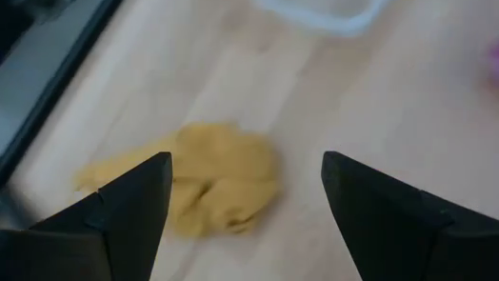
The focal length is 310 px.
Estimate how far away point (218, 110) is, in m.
0.337
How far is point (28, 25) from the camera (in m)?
2.370
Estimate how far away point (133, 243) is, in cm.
7.3
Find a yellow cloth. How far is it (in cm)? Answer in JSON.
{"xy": [226, 187], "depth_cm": 24.9}
